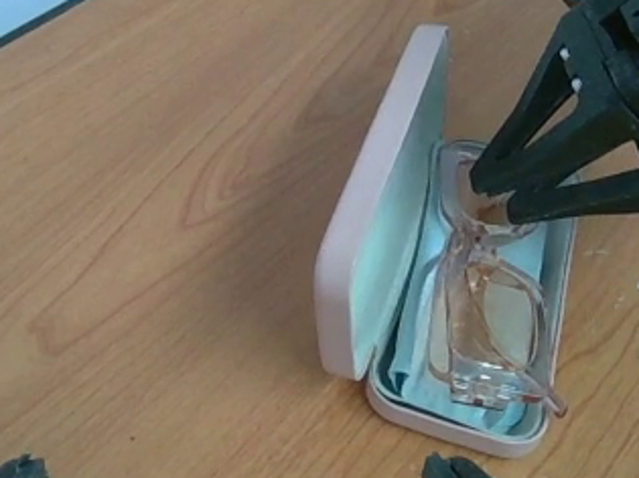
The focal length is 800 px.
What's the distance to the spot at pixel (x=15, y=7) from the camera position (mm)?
Approximately 520 mm
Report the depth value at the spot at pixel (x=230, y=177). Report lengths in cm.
Approximately 41.1 cm
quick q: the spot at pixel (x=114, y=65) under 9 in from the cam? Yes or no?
No
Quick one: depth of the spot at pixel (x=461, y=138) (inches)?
Approximately 17.2 in
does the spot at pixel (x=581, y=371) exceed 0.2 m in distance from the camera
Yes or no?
Yes
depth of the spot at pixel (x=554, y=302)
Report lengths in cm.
Approximately 35.2 cm
